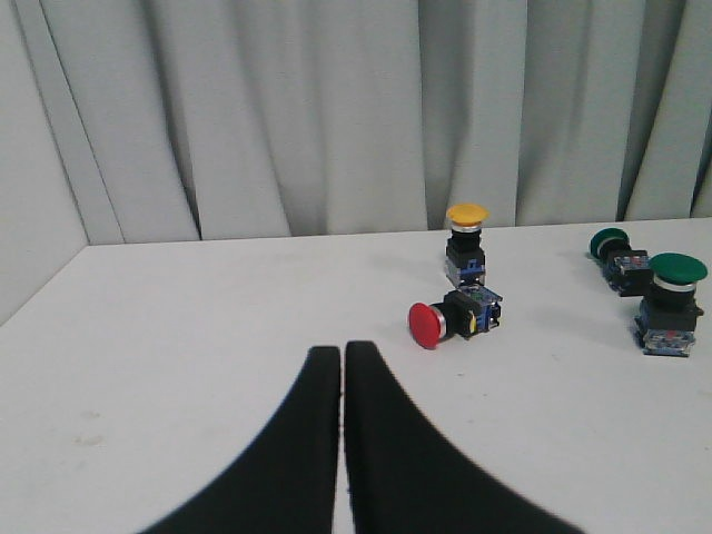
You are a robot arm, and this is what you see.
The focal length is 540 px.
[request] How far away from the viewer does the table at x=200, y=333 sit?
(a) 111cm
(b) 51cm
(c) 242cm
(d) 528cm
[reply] (b)
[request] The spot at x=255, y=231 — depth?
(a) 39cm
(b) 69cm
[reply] (b)
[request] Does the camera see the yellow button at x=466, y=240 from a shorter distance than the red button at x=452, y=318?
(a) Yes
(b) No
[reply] (b)
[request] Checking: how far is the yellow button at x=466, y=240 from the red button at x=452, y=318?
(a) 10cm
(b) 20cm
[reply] (a)
